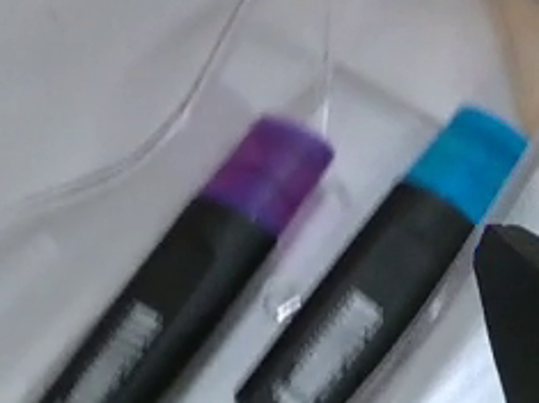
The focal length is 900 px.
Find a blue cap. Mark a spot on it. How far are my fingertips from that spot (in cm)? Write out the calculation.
Where the fingertips would meet: at (207, 243), depth ≈ 14.9 cm
Blue cap: at (473, 154), depth ≈ 23.8 cm
Forward = object depth - fingertip depth = 23.8 - 14.9 = 8.9 cm
Right of the fingertips ≈ 6.7 cm
Down from the fingertips ≈ -1.4 cm
Straight-line distance = sqrt(forward^2 + right^2 + down^2) = sqrt(8.9^2 + 6.7^2 + (-1.4)^2) = 11.2 cm
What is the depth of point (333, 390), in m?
0.208
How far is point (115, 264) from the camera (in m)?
0.243
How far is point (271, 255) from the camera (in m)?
0.244
